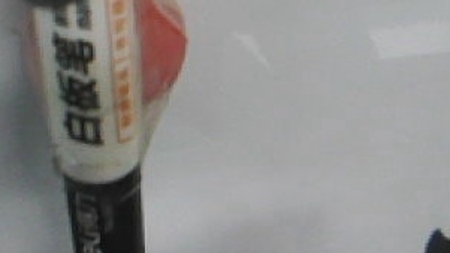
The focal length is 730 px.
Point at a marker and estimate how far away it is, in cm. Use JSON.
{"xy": [85, 38], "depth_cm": 10.8}
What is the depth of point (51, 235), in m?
0.176
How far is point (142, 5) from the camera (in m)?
0.113
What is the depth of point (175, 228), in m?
0.178
